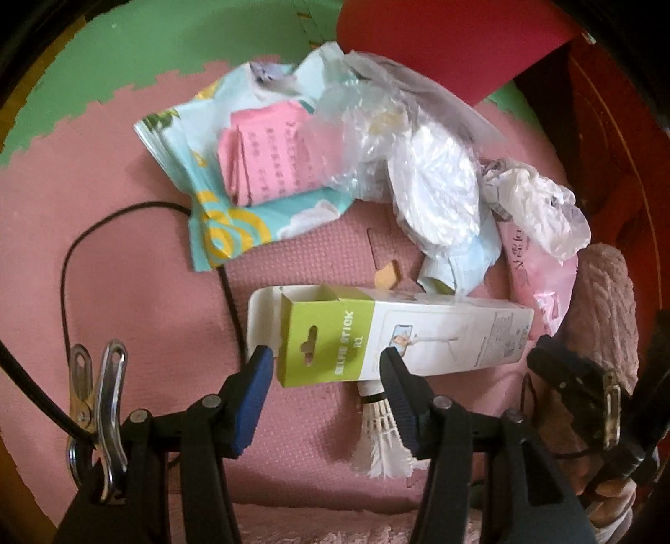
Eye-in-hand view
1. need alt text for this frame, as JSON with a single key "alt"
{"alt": "Wrist camera view of a black gripper over a pink foam mat with crumpled wrappers, a selfie stick box and a shuttlecock"}
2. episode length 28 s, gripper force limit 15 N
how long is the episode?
28 s
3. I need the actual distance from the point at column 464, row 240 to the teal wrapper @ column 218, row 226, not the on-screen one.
Straight line: 0.180 m.
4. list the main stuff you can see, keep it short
product box, shuttlecock, plastic wrappers, foam mats, metal clips, black gripper
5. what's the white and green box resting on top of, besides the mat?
the shuttlecock
